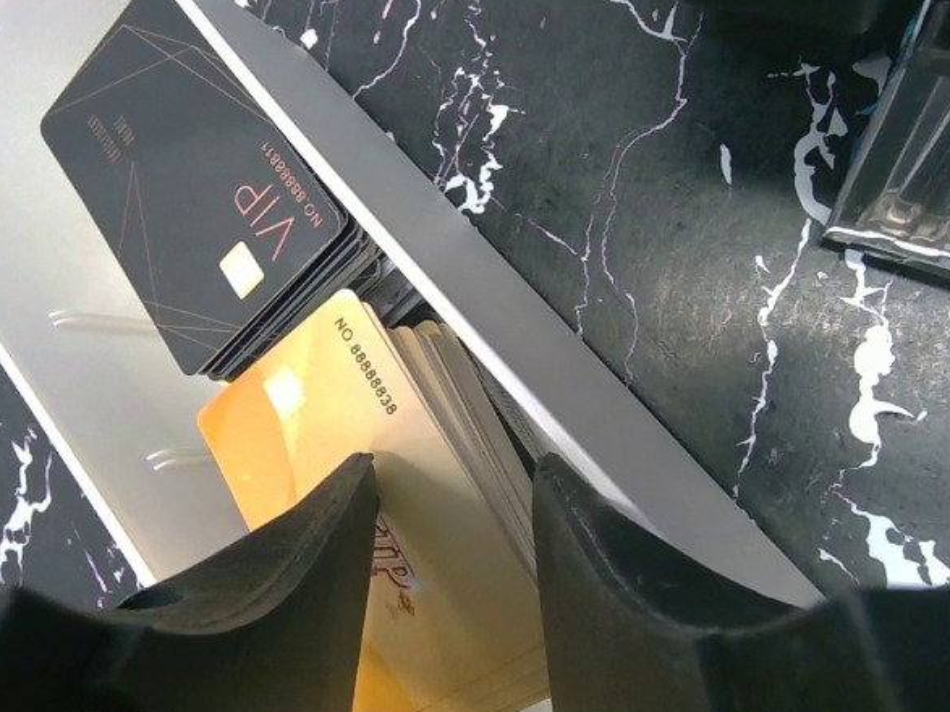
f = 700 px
**Question:** The black card at (211, 206), left or right of the fingertips, and how much?
**Answer:** Left by 5.0 cm

**Question:** How far forward is the black card at (211, 206), measured from the fingertips along where the gripper points?
**Answer:** Roughly 5.3 cm

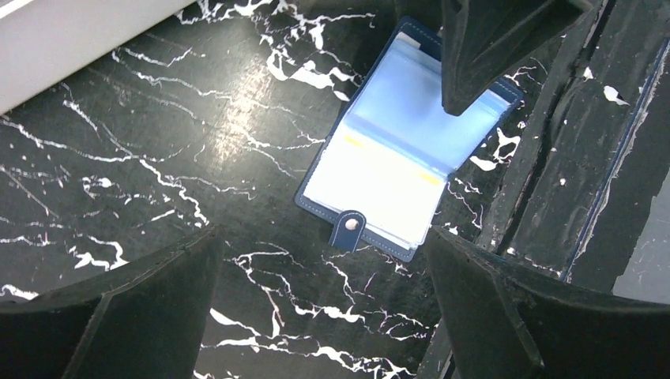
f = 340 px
**Question:** The card holder at (394, 118), left or right of the fingertips, and how much?
**Answer:** Right by 5.0 cm

**Question:** How far forward is the card holder at (394, 118), measured from the fingertips along where the gripper points?
**Answer:** Roughly 11.7 cm

